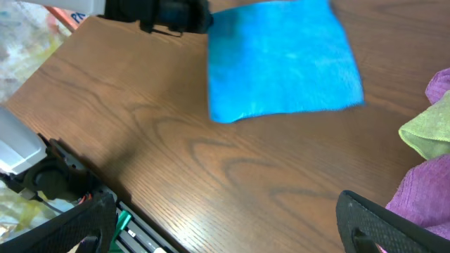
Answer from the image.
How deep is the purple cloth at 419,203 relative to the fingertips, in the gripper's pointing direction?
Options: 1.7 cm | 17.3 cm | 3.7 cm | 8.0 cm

17.3 cm

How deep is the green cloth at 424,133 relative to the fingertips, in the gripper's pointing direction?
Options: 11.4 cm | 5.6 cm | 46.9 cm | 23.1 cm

23.1 cm

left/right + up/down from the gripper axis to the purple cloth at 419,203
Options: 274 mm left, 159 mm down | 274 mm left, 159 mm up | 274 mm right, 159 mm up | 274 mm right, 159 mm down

274 mm right, 159 mm down

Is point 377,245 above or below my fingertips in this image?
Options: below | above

below

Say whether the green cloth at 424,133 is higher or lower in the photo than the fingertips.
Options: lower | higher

higher

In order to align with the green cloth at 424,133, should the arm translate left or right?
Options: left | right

right

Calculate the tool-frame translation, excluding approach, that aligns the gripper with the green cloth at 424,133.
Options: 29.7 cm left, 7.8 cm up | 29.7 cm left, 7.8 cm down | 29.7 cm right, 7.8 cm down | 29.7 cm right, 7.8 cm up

29.7 cm right, 7.8 cm down

